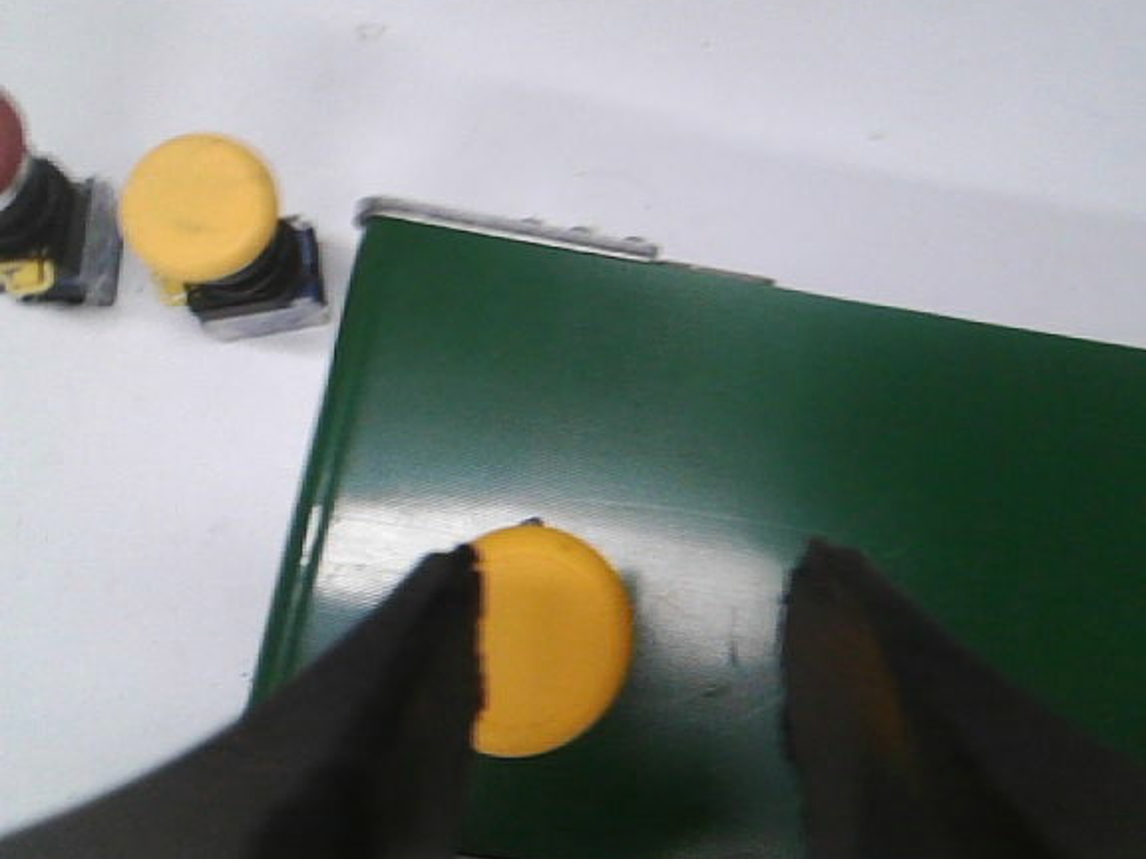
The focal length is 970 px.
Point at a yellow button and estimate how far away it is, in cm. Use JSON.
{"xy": [554, 641], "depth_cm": 19.6}
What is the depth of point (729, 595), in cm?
24.4
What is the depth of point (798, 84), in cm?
35.3
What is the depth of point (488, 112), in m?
0.339
